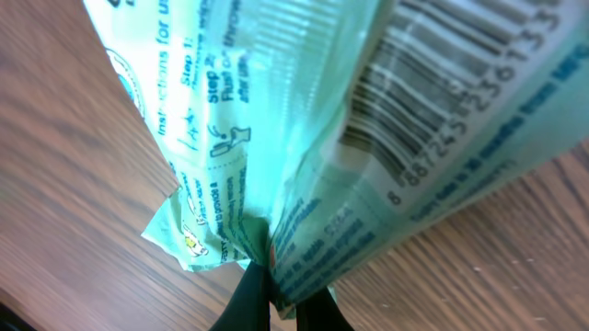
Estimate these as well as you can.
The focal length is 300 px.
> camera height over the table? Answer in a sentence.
The lens's height over the table is 8.7 cm.
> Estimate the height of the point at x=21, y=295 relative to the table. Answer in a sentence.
Relative to the table, the height of the point at x=21, y=295 is 0.0 cm.
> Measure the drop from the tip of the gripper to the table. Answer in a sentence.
The tool tip's height over the table is 2.0 cm.
